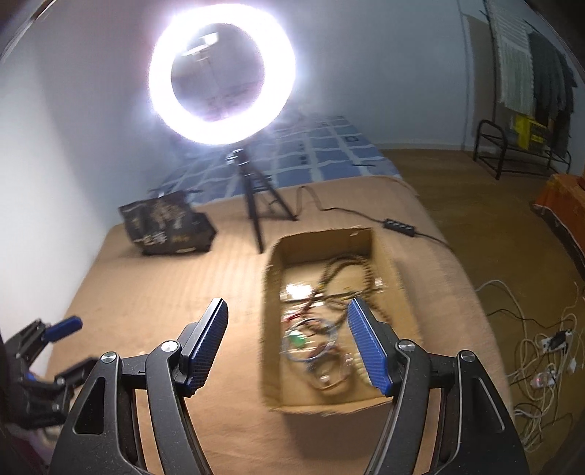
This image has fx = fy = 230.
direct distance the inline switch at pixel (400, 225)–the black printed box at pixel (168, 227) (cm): 49.3
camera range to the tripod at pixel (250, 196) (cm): 41.6
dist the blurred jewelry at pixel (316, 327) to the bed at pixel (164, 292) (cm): 31.1
